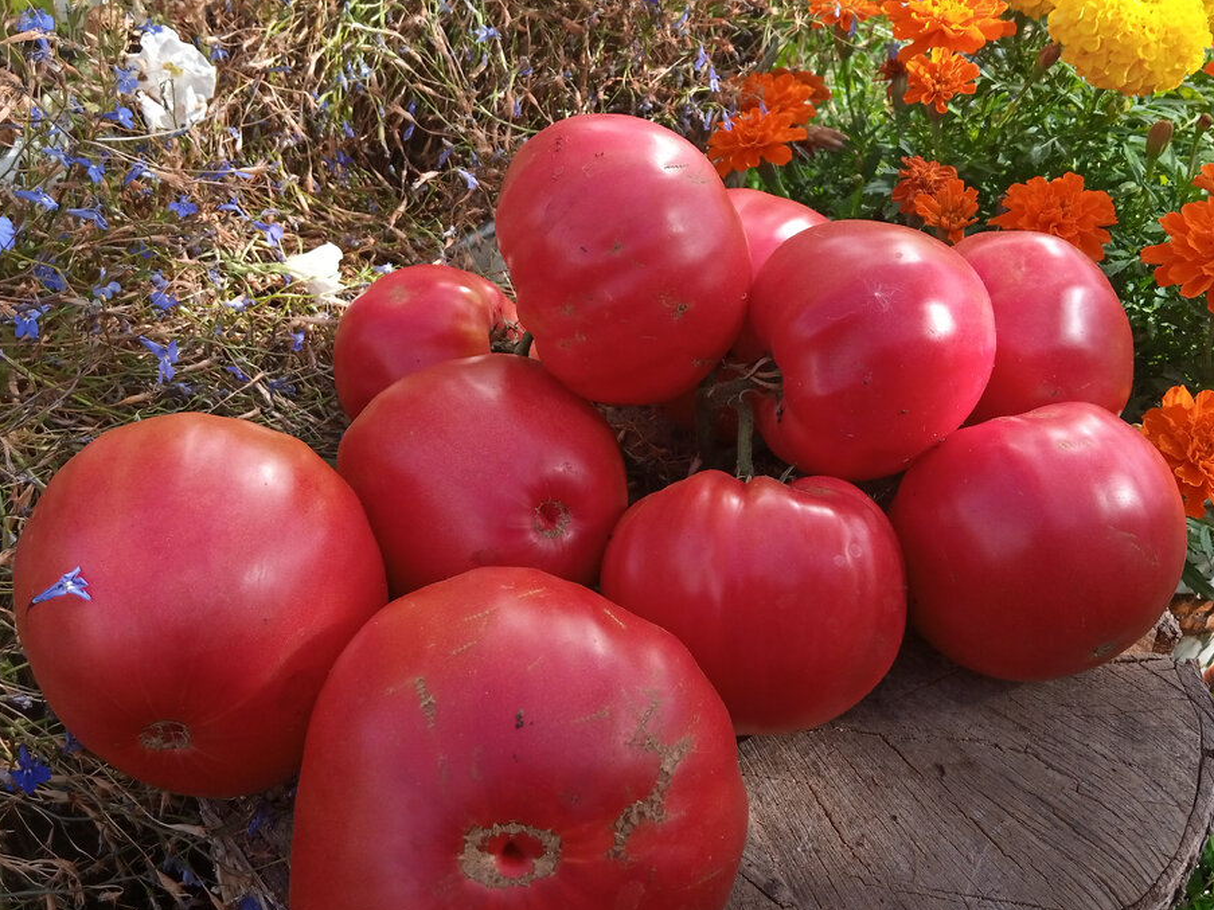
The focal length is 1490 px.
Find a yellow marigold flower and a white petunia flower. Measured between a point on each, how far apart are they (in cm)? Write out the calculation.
Yellow marigold flower: pixel (1129, 28), depth ≈ 56.7 cm
White petunia flower: pixel (171, 81), depth ≈ 54.6 cm
Offset across the image ≈ 35.9 cm
Depth offset = 56.7 - 54.6 = 2.1 cm
Distance = √(offset across the image² + depth offset²) = √(35.9² + 2.1²) = 36.0 cm
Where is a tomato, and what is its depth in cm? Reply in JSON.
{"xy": [194, 597], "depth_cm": 38.8}
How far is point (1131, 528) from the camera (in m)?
0.431
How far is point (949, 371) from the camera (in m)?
0.427
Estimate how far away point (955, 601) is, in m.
0.441
